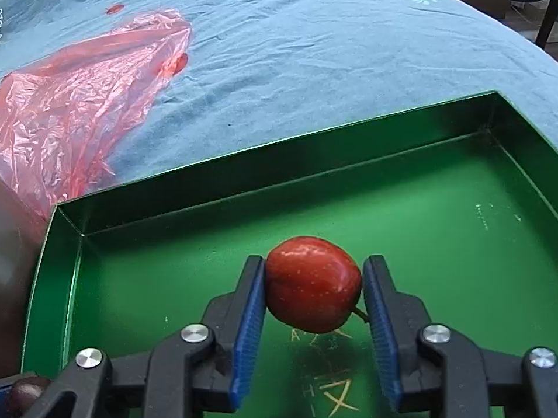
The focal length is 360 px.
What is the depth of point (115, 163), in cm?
24.9
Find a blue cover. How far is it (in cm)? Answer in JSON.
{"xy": [346, 42], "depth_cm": 34.1}
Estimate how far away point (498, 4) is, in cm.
145.9
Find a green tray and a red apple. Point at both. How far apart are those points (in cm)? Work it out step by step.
Green tray: pixel (482, 224), depth ≈ 17.9 cm
Red apple: pixel (313, 279), depth ≈ 10.6 cm
Offset across the image ≈ 9.2 cm
Depth offset = 17.9 - 10.6 = 7.3 cm
Straight-line distance = √(offset across the image² + depth offset²) = √(9.2² + 7.3²) = 11.7 cm
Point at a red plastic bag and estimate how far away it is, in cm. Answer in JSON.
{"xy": [47, 129], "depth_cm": 29.0}
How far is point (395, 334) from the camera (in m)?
0.079
